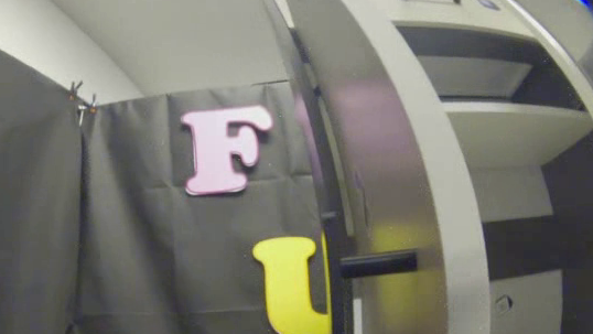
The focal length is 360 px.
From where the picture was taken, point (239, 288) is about 33.5 inches away.
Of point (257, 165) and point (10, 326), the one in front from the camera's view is point (10, 326).
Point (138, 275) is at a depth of 32.4 inches.
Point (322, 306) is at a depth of 33.0 inches.
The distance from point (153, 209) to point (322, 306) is 21.8 inches.
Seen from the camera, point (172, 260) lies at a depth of 33.9 inches.
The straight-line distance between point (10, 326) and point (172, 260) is 18.4 inches.
